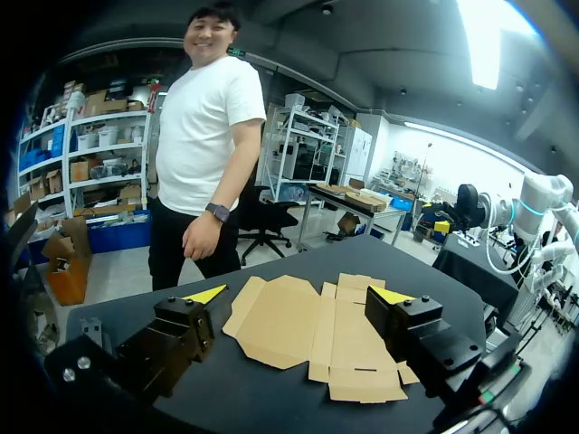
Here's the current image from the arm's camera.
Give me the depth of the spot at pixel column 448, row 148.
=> 320.7cm
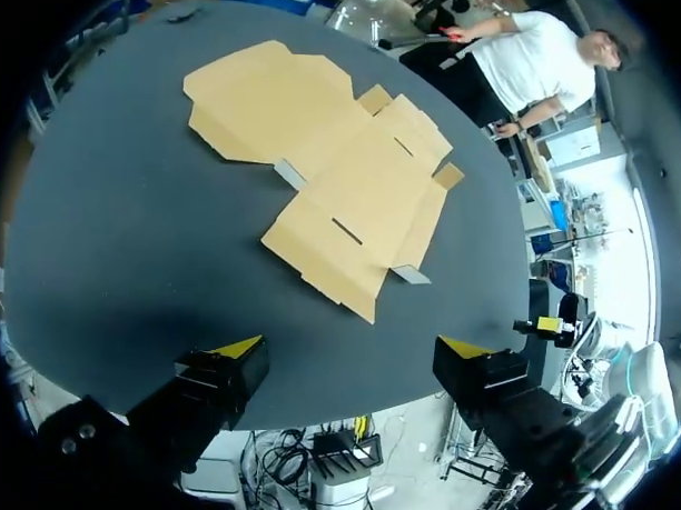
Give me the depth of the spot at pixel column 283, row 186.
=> 23.3cm
